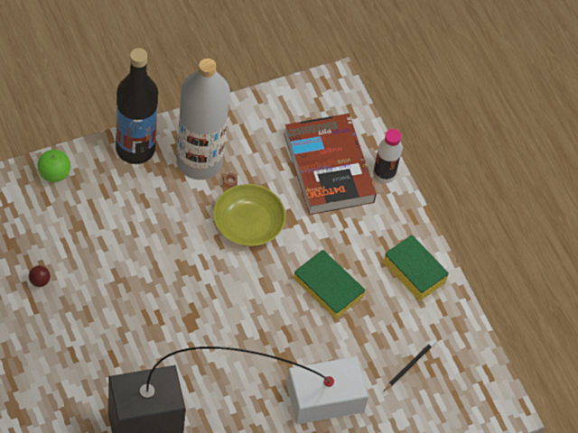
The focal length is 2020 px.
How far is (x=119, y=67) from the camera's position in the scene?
5094 mm

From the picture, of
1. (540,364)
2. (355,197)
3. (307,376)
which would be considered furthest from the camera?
(540,364)

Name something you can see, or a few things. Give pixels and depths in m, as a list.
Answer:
- pencil (410, 364): 3.638 m
- bottle (387, 157): 3.769 m

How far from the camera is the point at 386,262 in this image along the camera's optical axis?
373.9cm

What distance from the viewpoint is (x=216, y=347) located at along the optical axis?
3.254 m

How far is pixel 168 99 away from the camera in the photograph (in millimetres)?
5055

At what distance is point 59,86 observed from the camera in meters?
5.048

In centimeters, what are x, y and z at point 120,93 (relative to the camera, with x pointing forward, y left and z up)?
(366.4, 30.6, 22.4)

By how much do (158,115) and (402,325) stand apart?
0.635 metres

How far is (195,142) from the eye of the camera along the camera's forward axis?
3.707 meters

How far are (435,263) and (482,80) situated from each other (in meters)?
1.529

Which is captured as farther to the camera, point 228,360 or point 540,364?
point 540,364

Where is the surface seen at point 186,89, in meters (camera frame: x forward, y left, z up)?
(3.620, 0.184, 0.228)

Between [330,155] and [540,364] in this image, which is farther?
[540,364]

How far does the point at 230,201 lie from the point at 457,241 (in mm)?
1244

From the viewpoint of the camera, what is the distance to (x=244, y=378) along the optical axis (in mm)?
3604

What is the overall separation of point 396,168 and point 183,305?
0.489m

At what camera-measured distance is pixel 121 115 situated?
370.2 cm
